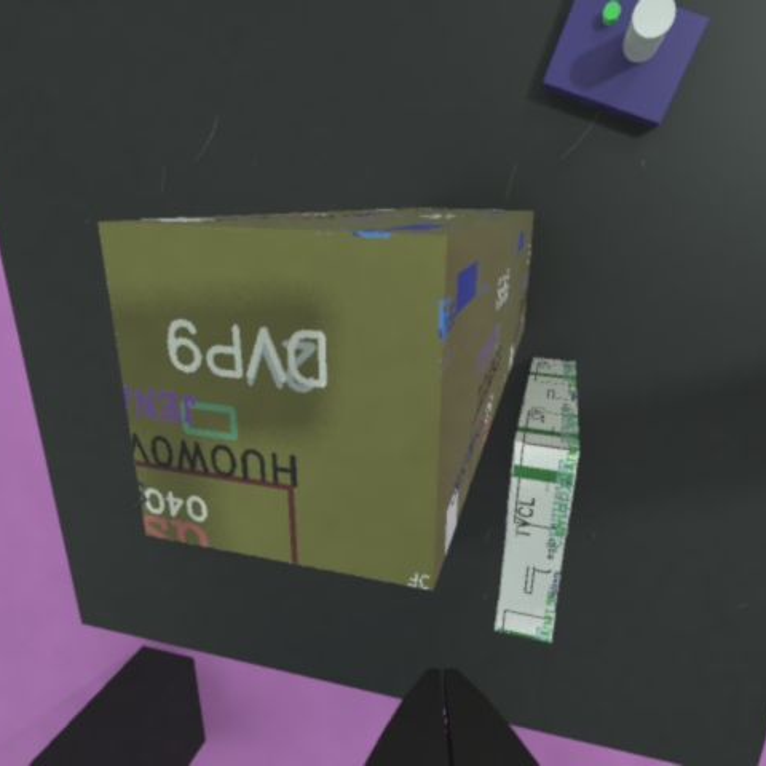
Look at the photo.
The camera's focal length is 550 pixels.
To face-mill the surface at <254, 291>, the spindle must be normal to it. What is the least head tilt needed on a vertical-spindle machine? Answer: 0 deg
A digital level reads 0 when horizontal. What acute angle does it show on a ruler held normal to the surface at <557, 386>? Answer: 0 deg
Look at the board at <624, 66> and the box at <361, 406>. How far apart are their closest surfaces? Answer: 6 centimetres
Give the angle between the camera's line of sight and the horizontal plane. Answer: 64 deg
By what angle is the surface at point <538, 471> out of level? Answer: 0 deg
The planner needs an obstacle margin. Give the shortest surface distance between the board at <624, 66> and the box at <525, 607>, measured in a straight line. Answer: 14 centimetres
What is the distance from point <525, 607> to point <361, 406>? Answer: 19 centimetres
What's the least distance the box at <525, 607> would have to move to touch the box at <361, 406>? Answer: 2 centimetres
